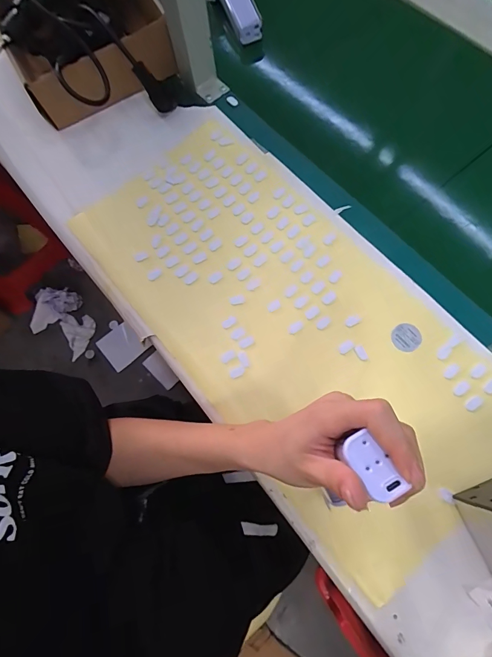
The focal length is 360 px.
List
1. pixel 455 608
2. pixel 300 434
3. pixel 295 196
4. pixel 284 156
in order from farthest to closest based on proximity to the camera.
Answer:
pixel 284 156 → pixel 295 196 → pixel 455 608 → pixel 300 434

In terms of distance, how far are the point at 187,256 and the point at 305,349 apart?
17.7cm

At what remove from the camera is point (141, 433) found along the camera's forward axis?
38.1 centimetres

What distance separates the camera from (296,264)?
41.0cm

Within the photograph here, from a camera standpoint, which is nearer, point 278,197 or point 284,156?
point 278,197

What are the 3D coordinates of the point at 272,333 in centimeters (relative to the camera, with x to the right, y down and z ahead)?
(2.9, 0.5, 38.9)

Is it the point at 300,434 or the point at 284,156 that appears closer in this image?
the point at 300,434

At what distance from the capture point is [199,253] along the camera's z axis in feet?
1.399

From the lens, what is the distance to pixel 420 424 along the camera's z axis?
1.165 feet

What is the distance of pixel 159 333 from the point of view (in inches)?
16.20

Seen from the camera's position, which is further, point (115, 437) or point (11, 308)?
point (11, 308)

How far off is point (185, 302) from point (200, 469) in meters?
0.181

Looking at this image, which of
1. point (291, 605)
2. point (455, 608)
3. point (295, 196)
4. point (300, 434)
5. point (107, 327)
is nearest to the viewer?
point (300, 434)

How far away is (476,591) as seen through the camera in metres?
0.308

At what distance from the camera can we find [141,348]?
119.0cm

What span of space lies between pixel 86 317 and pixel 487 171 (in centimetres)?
118.8

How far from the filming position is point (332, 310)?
392mm

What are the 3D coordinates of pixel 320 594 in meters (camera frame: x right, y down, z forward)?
(0.193, 0.695, 0.936)

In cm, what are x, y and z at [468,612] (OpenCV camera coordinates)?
(19.1, 24.3, 30.8)

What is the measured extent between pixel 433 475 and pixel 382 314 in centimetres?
16.3

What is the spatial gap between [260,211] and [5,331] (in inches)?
47.89

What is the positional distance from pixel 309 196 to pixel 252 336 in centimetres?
18.8

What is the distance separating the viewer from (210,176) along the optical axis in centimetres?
45.6
